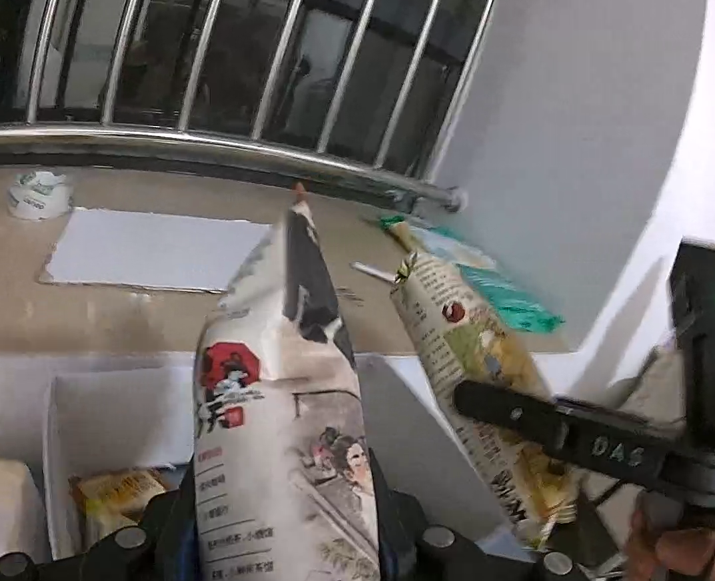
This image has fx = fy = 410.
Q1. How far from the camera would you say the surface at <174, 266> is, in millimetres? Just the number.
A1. 389

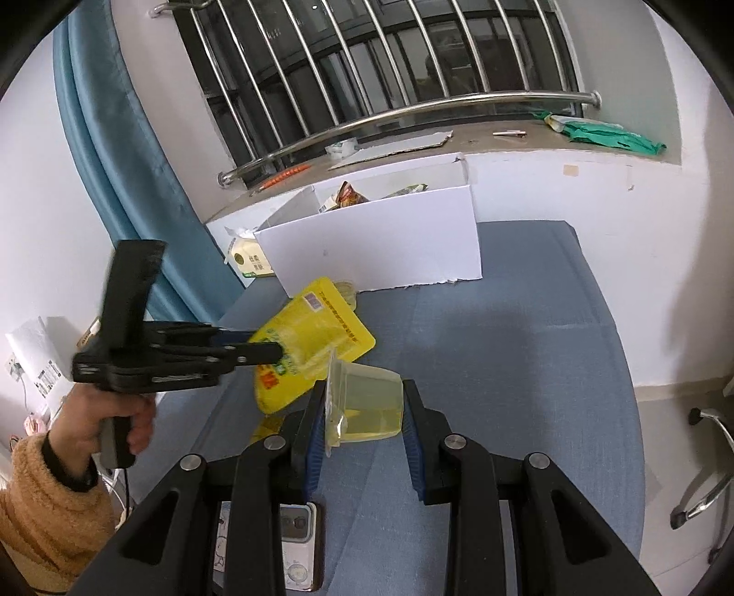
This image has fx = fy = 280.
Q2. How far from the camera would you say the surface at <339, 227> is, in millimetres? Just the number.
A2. 318

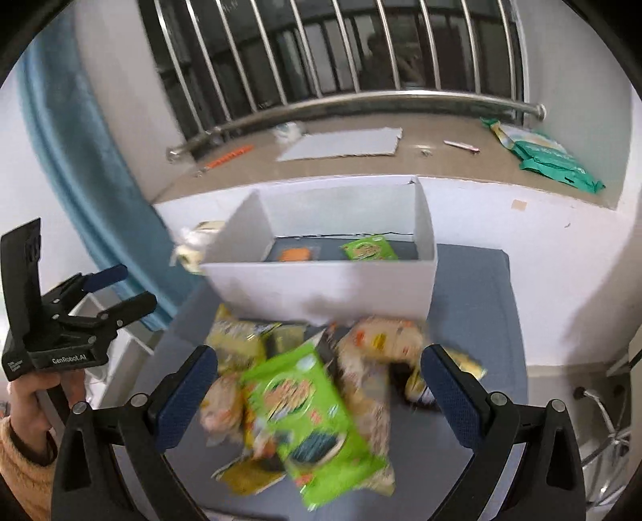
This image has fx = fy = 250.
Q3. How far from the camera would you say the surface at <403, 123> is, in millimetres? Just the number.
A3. 571

